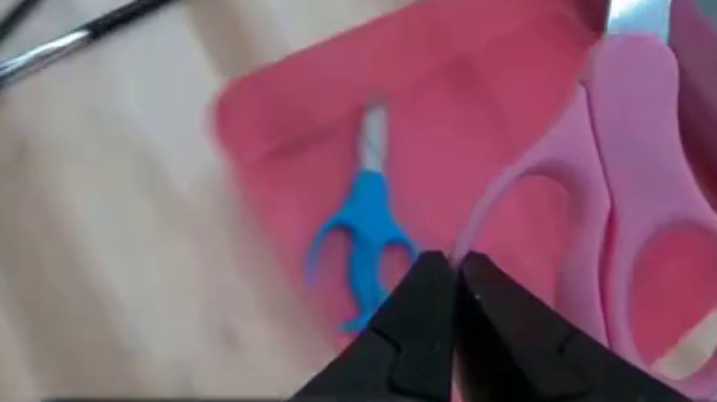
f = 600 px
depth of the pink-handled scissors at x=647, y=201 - 11 cm.
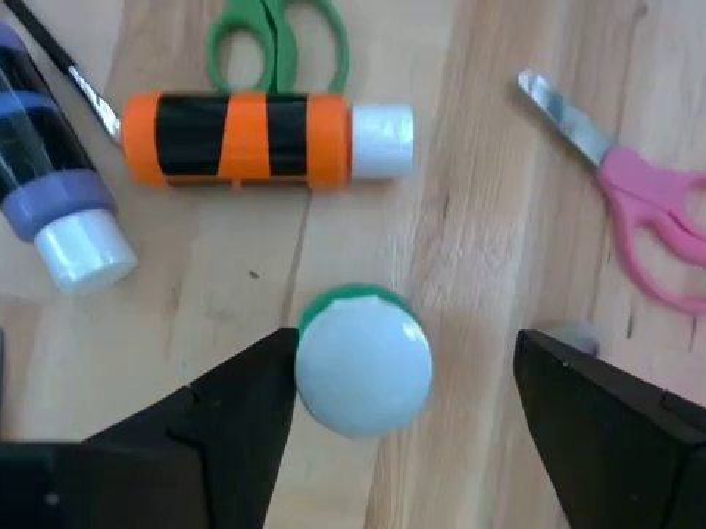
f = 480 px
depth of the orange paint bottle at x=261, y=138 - 16 cm.
